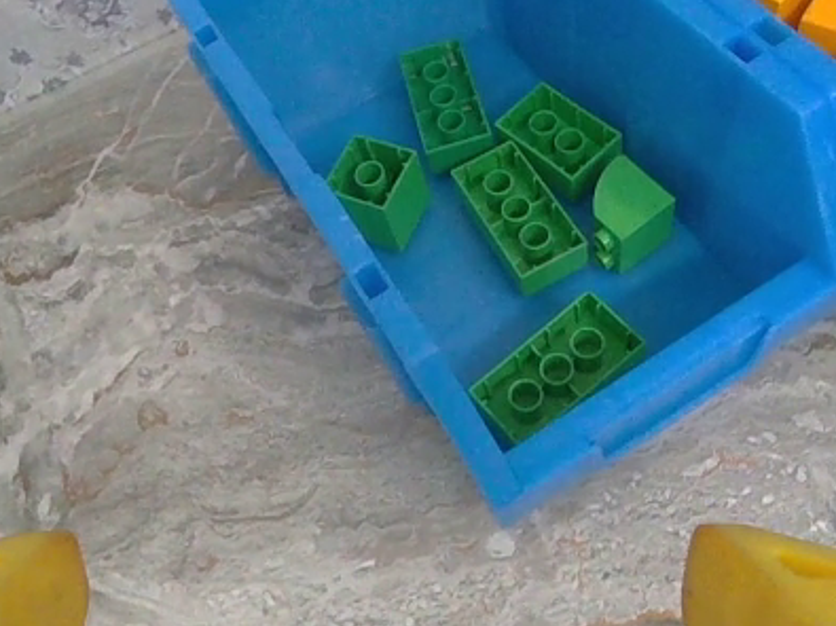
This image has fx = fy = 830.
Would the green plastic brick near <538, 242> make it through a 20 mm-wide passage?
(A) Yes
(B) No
B
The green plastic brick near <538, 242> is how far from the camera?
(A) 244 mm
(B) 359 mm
B
